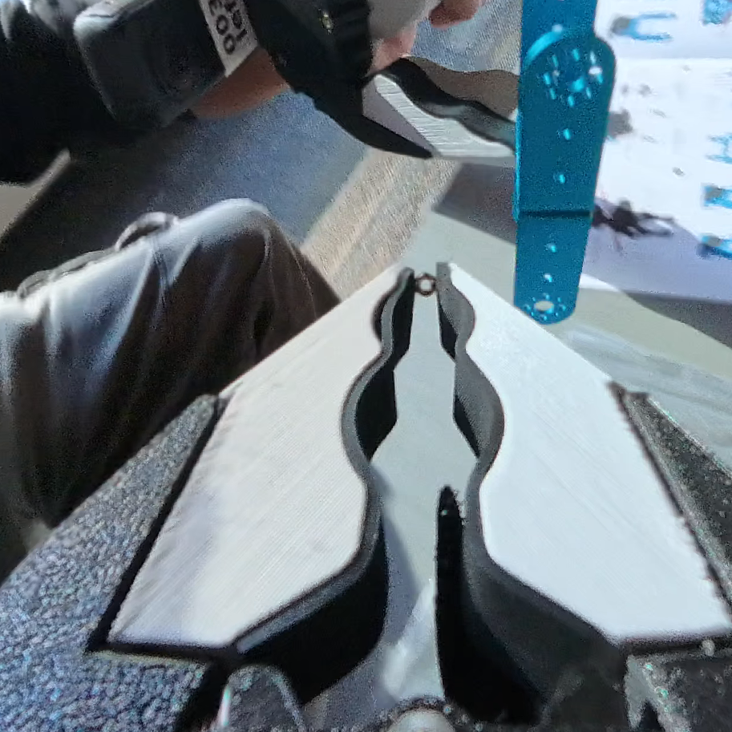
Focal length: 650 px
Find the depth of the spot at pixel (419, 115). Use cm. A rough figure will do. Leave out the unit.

26

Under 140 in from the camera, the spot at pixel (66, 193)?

yes

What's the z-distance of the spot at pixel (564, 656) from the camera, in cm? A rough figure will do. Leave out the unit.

7

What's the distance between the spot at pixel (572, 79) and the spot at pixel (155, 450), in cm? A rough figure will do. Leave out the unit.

14

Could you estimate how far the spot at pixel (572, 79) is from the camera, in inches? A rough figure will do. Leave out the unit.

7

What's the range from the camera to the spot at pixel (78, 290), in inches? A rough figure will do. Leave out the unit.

23

